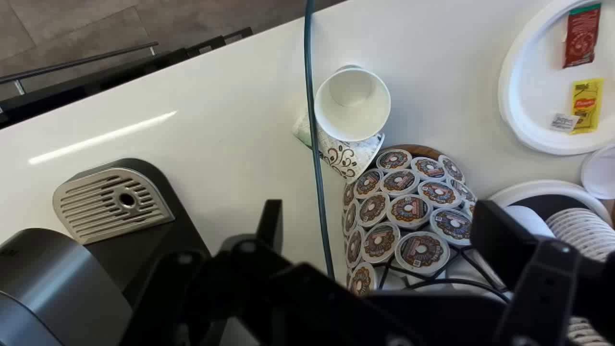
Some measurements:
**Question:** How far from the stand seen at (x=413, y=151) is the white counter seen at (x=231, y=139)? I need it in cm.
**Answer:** About 28.2 cm

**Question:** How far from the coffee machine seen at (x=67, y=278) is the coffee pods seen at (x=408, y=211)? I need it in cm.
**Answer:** About 36.6 cm

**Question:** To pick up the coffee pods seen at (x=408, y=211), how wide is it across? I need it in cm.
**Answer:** About 4.4 cm

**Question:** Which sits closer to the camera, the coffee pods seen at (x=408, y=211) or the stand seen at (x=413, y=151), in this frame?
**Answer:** The coffee pods

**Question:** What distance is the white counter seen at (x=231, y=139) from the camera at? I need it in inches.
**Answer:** About 22.1 in

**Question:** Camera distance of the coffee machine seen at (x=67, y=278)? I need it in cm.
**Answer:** About 36.5 cm

